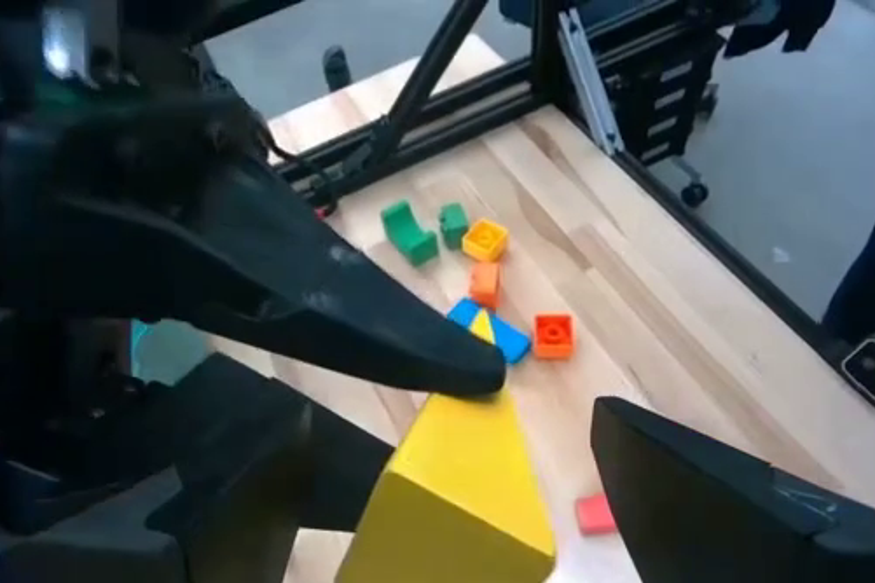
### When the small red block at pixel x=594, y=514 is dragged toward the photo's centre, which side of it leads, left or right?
left

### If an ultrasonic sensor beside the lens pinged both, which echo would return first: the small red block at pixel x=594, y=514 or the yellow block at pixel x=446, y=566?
the yellow block

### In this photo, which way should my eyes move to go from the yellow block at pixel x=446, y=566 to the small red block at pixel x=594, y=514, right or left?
right

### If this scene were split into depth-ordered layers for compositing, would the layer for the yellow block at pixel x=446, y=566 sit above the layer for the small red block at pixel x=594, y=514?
yes

